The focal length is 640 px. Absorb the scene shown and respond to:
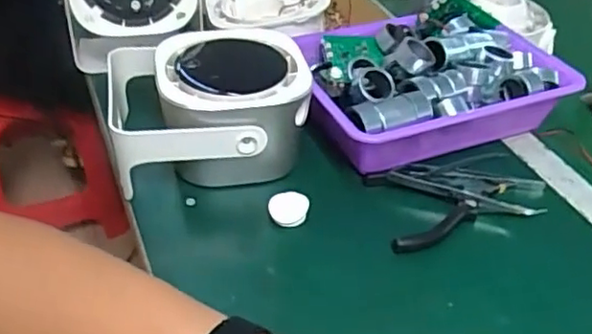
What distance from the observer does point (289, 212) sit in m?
0.582

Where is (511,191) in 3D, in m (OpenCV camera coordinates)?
(0.214, 0.025, 0.643)

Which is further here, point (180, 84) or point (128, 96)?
point (128, 96)

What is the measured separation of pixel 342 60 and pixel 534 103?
0.666 feet

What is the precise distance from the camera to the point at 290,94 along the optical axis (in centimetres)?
59.2

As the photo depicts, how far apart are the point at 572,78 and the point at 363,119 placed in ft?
0.810

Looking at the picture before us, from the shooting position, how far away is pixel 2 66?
4.344ft

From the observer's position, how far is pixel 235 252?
614 mm

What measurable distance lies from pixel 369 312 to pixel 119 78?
0.347m

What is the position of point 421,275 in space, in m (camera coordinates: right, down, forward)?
(0.108, 0.093, 0.555)

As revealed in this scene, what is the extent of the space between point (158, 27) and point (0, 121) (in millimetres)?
731

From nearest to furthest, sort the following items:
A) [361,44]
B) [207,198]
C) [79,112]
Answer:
[207,198] → [361,44] → [79,112]

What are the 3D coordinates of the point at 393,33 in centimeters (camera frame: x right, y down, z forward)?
(11.1, -15.3, 73.4)

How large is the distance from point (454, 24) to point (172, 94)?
344mm

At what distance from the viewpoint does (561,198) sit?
2.110 ft

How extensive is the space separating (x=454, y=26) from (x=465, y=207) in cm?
23.2

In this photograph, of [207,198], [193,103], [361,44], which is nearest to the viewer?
[193,103]

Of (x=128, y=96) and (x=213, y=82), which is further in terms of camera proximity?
(x=128, y=96)

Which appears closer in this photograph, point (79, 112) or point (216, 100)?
point (216, 100)

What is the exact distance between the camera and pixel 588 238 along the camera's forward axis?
59.3 cm

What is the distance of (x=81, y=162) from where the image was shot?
1.572 meters

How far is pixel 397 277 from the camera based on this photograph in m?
0.559

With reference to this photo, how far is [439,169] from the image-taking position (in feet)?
2.109
